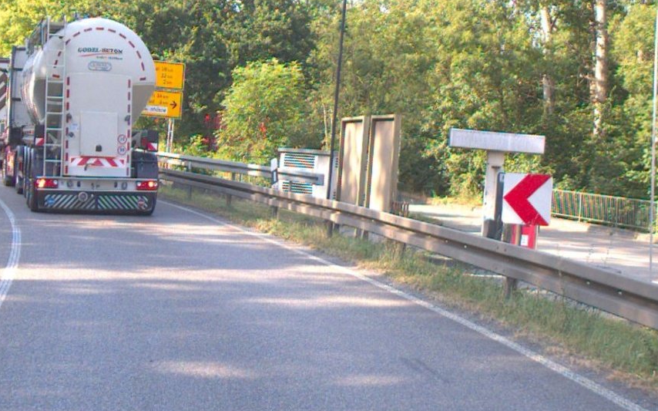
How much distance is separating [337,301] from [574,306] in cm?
251

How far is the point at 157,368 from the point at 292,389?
1095 mm

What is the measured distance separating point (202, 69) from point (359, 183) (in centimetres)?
3192

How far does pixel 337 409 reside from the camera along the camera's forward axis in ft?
24.0

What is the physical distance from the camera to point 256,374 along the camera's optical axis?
833 centimetres

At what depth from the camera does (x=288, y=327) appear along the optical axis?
1037cm

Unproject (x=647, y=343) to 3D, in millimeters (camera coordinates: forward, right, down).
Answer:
(10170, 2529, 1039)

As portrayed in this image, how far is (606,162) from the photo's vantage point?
164ft

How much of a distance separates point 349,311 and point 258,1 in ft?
147

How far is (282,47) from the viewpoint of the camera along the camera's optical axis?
54.6 metres

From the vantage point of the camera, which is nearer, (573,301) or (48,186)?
(573,301)

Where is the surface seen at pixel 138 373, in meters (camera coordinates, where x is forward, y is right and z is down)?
(8.15, -1.25, 1.05)

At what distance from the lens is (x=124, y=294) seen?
474 inches

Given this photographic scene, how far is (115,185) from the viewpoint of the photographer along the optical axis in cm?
2401

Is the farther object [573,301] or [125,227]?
[125,227]

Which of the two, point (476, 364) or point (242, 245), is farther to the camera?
point (242, 245)

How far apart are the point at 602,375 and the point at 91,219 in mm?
15458

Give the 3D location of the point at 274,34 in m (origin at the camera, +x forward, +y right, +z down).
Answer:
(55.10, -2.42, -7.24)

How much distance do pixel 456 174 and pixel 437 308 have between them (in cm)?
4384

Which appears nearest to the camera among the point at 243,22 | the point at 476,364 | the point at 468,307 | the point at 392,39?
the point at 476,364

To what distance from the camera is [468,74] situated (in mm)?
47598

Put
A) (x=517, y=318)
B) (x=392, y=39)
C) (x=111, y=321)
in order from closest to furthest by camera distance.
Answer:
(x=111, y=321), (x=517, y=318), (x=392, y=39)

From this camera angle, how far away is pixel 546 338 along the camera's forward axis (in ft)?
33.2
